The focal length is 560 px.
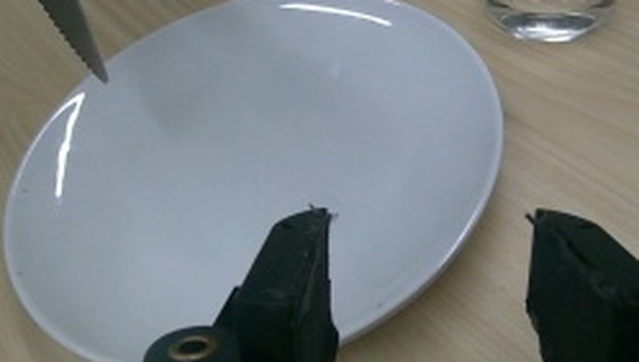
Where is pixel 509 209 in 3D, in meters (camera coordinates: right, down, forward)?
(0.073, 0.011, 0.208)

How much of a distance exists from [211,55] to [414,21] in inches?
4.08

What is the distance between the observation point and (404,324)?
189 mm

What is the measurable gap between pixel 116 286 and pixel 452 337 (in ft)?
0.41

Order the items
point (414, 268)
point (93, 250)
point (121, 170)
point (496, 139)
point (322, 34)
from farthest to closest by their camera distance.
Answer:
point (322, 34), point (121, 170), point (93, 250), point (496, 139), point (414, 268)

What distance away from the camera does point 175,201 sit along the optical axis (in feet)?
0.80

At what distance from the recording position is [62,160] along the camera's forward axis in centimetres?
25.8

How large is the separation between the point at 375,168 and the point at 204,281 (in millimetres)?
81

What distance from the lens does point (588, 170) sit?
0.21 meters

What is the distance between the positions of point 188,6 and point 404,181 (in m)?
0.20

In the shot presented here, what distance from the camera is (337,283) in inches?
7.84

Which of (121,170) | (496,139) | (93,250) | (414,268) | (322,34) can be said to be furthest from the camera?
(322,34)

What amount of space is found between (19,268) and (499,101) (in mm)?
190

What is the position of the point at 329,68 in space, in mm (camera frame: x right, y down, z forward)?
(6, -54, 273)

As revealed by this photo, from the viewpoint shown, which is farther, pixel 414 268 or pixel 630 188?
pixel 630 188

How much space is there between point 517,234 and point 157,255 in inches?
5.51

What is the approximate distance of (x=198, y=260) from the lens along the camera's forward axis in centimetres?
22.2

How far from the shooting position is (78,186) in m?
0.25

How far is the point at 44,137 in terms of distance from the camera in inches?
10.31

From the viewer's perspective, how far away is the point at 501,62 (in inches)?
10.26

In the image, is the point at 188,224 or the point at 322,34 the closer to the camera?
the point at 188,224

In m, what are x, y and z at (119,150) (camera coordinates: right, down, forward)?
(-0.090, -0.014, 0.267)

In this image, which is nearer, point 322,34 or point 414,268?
point 414,268
